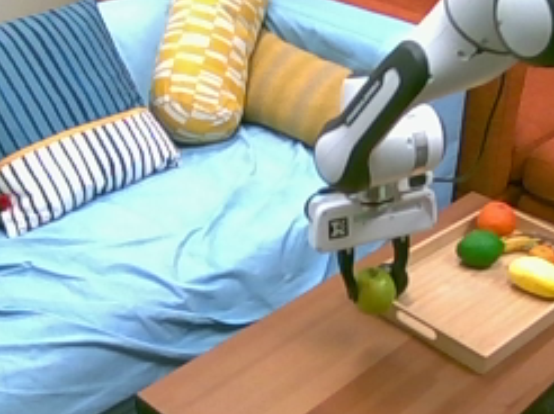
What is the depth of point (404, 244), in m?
1.380
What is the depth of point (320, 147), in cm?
116.8
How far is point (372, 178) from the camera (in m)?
1.156
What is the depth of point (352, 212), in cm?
131.7
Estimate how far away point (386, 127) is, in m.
1.073
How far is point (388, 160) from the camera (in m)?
1.157
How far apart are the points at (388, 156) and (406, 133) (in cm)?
4.2
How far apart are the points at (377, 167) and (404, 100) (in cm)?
13.0
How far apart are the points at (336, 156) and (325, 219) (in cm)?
17.6
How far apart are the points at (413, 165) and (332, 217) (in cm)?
17.1
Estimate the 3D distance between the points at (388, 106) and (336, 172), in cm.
12.9
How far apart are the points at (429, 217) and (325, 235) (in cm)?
16.9
